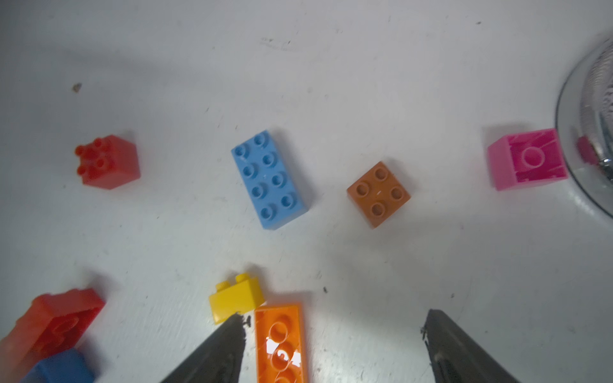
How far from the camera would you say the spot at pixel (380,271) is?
154mm

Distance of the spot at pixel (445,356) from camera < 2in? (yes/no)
no

